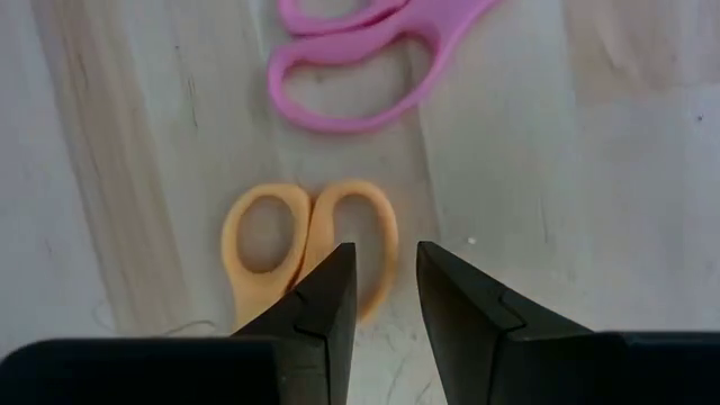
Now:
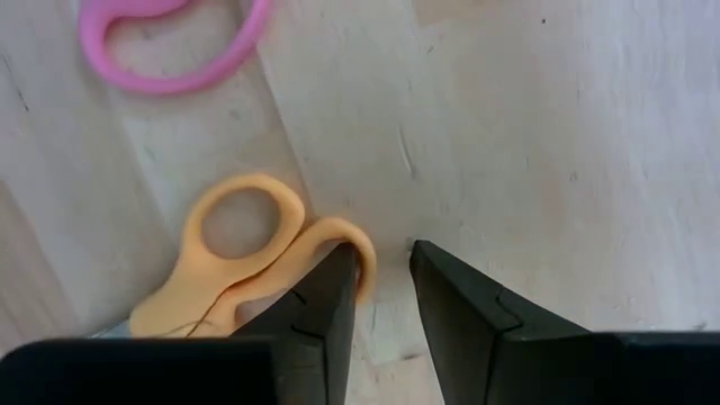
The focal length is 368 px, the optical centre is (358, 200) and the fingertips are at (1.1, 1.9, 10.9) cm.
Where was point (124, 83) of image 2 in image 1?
[289, 116]
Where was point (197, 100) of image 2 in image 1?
[353, 141]
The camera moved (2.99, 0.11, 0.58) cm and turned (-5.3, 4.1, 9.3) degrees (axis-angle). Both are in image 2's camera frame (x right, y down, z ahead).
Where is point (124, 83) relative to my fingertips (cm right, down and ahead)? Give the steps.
Same point in image 1: (289, 116)
Lens distortion: small
Corrected for the turn = (289, 116) rotated by (5.3, -4.1, -9.3) degrees = (243, 93)
Shift in x = 243 − 124 = 119 px
Pixels from centre = 243 − 358 = -115 px
Depth = (focal length × move right − pixels from centre × move ahead) ÷ shift = (368 × 2.99 − (-115) × 0.58) ÷ 119 = (1100.32 − (-66.7)) ÷ 119 = 1167.02 ÷ 119 = 9.8 cm
Right of the camera = (x − centre x) × depth ÷ focal length = (124 − 358) × 9.8 ÷ 368 = -6.2 cm
Down from the camera = (y − centre y) × depth ÷ focal length = (83 − 200) × 9.8 ÷ 368 = -3.1 cm
Offset = (right, down, depth) − fingertips = (-6.2, -3.1, 9.8) − (1.1, 1.9, 10.9) = (-7.3, -5.0, -1.1) cm
Between the fingers? no
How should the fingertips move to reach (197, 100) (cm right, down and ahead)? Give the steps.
Same point in image 1: (353, 141)
Lens distortion: small
Corrected for the turn = (353, 141) rotated by (5.3, -4.1, -9.3) degrees = (314, 109)
Shift in x = 314 − 197 = 117 px
Pixels from centre = 314 − 358 = -44 px
Depth = (focal length × move right − pixels from centre × move ahead) ÷ shift = (368 × 2.99 − (-44) × 0.58) ÷ 117 = (1100.32 − (-25.52)) ÷ 117 = 1125.84 ÷ 117 = 9.6 cm
Right of the camera = (x − centre x) × depth ÷ focal length = (197 − 358) × 9.6 ÷ 368 = -4.2 cm
Down from the camera = (y − centre y) × depth ÷ focal length = (100 − 200) × 9.6 ÷ 368 = -2.6 cm
Offset = (right, down, depth) − fingertips = (-4.2, -2.6, 9.6) − (1.1, 1.9, 10.9) = (-5.3, -4.5, -1.3) cm
Between the fingers? no
